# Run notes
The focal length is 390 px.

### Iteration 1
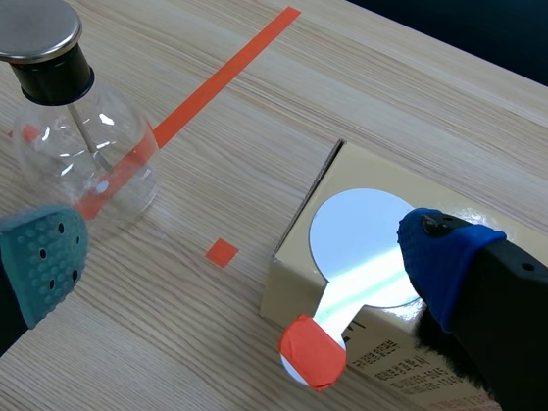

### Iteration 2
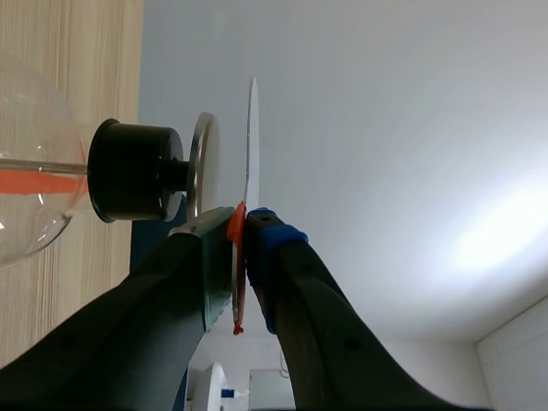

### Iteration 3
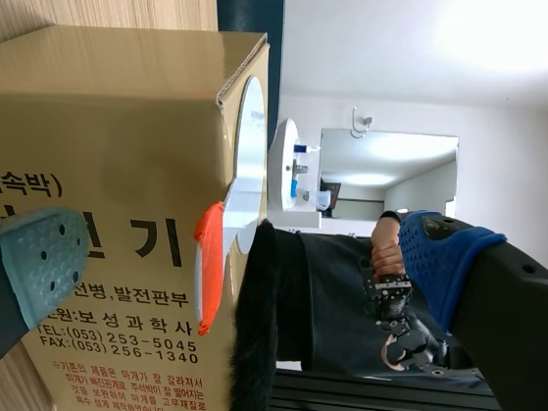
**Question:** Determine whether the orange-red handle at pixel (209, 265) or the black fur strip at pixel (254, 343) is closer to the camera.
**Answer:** orange-red handle

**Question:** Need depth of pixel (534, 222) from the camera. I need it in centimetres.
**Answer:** 236.1

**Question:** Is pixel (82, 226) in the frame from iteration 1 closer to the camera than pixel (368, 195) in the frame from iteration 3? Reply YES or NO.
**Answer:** YES

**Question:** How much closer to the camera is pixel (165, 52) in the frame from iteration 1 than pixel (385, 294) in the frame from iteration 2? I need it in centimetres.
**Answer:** 164.2

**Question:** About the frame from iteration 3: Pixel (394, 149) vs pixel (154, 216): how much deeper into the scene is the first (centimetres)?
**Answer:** 257.2

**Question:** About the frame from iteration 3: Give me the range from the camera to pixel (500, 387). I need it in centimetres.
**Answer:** 7.3

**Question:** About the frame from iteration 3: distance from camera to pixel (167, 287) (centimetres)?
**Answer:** 13.7

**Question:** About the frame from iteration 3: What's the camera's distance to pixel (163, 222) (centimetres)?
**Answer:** 12.2

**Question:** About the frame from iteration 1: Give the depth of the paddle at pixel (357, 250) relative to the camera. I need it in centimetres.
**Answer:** 19.5

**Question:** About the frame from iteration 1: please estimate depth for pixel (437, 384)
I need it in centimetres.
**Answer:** 19.9

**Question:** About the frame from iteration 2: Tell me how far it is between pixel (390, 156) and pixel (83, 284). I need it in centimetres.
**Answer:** 104.6

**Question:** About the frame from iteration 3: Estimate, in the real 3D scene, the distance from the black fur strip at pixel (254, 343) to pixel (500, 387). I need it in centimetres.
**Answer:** 9.5

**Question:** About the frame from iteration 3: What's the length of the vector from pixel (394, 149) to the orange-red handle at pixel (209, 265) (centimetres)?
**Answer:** 277.4

